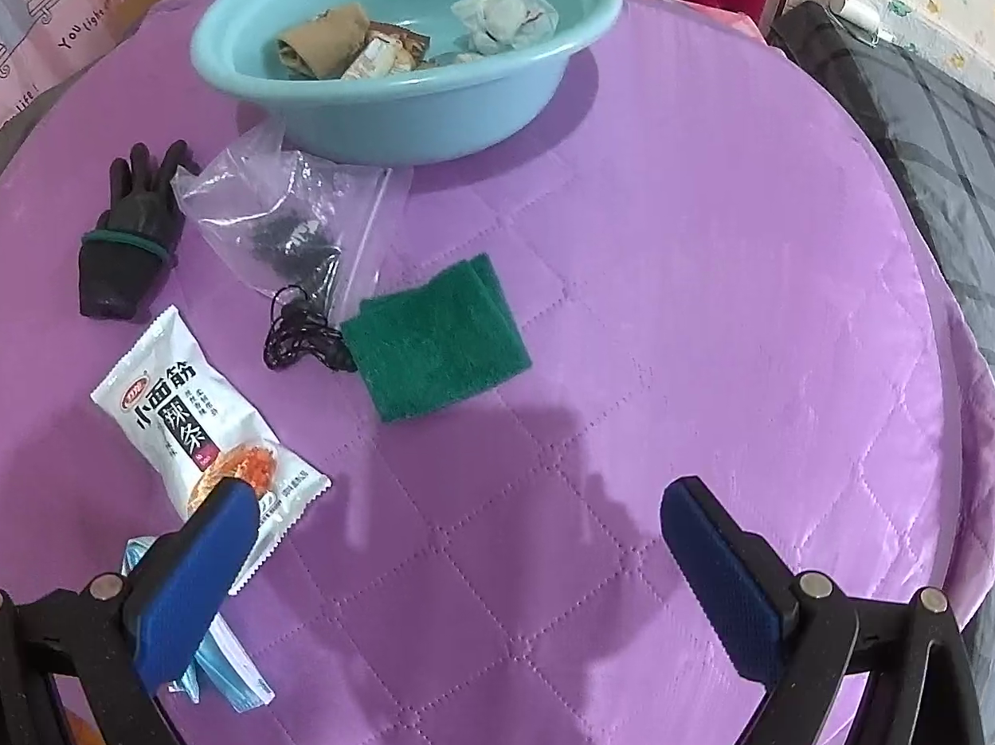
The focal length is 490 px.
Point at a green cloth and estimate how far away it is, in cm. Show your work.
Position in the image: (443, 342)
Endpoints: (360, 372), (510, 311)
Size in the image = sqrt((510 - 360)^2 + (372 - 311)^2) = 162 px
Real size: about 7.4 cm
Depth = focal length * real size / size in the image = 490 * 7.4 / 162 = 22.4 cm
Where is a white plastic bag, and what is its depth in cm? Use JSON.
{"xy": [284, 216], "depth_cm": 23.4}
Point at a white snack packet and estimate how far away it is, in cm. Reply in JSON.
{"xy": [174, 407], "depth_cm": 20.7}
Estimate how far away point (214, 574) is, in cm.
8.4
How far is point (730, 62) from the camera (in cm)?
32.8
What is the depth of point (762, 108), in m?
0.300
